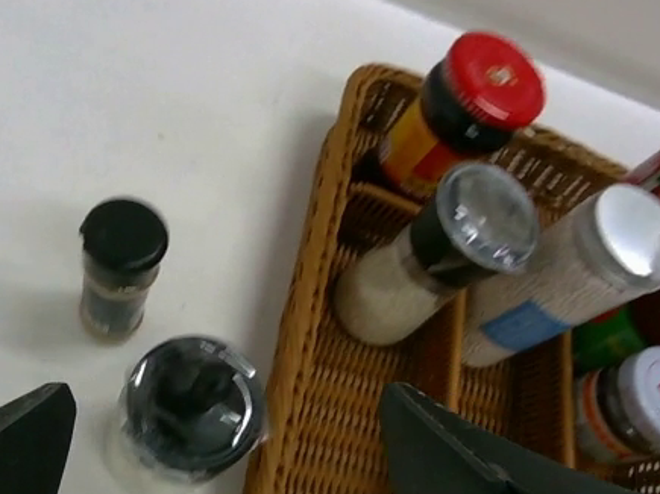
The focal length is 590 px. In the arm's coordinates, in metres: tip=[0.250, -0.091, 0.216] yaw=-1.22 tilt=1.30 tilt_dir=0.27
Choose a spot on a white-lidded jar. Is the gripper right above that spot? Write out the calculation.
White-lidded jar: at (651, 405)
Spot straight below the gripper: (150, 474)
Gap right in the picture ≈ 0.278 m
Gap up in the picture ≈ 0.049 m
Picture right, in the arm's axes = (cos(yaw), sin(yaw)) = (cos(-1.22), sin(-1.22)) = (0.344, -0.939)
Picture up, in the arm's axes = (-sin(yaw), cos(yaw)) = (0.939, 0.344)
Move = gap right · picture right + gap up · picture up = 0.278 · (0.344, -0.939) + 0.049 · (0.939, 0.344) = (0.142, -0.244) m
Target = tip + move = (0.250, -0.091) + (0.142, -0.244) = (0.392, -0.335) m
Length of the move = √(0.142² + (-0.244)²) = 0.282 m
Lined up (within 0.02 m)? 0.282 ≥ 0.02, so no
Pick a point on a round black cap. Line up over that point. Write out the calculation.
Round black cap: at (125, 235)
Spot straight below the gripper: (150, 474)
Gap right in the picture ≈ -0.021 m
Gap up in the picture ≈ 0.105 m
Picture right, in the arm's axes = (cos(yaw), sin(yaw)) = (cos(-1.22), sin(-1.22)) = (0.344, -0.939)
Picture up, in the arm's axes = (-sin(yaw), cos(yaw)) = (0.939, 0.344)
Move = gap right · picture right + gap up · picture up = -0.021 · (0.344, -0.939) + 0.105 · (0.939, 0.344) = (0.091, 0.056) m
Target = tip + move = (0.250, -0.091) + (0.091, 0.056) = (0.341, -0.035) m
Length of the move = √(0.091² + 0.056²) = 0.107 m
Lined up before moving (within 0.02 m)? 0.107 ≥ 0.02, so no
